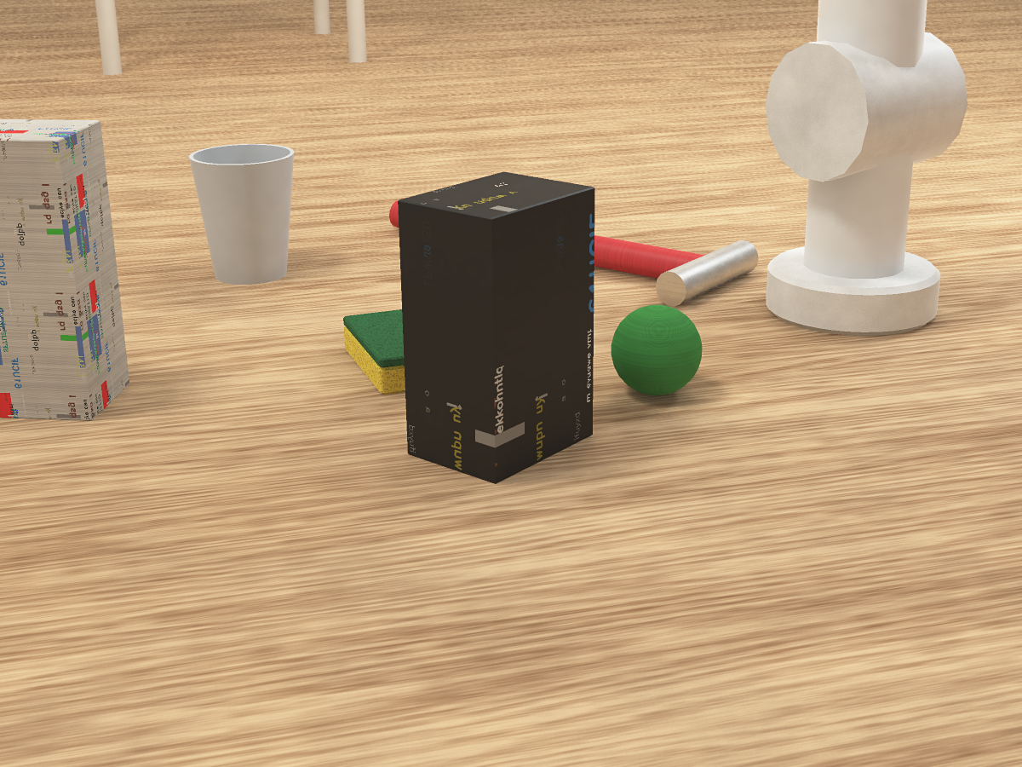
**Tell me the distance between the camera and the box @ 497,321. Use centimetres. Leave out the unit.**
75.3

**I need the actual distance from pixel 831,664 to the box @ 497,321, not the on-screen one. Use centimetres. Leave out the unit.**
25.3

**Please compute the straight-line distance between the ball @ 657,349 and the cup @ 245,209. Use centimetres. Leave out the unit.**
39.7

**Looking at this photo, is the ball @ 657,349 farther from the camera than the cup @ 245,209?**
No

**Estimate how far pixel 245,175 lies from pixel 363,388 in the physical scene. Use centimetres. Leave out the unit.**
26.4

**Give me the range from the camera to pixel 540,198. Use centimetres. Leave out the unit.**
76.8

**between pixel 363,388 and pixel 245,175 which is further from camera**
pixel 245,175

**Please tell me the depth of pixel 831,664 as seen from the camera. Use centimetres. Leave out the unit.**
61.0

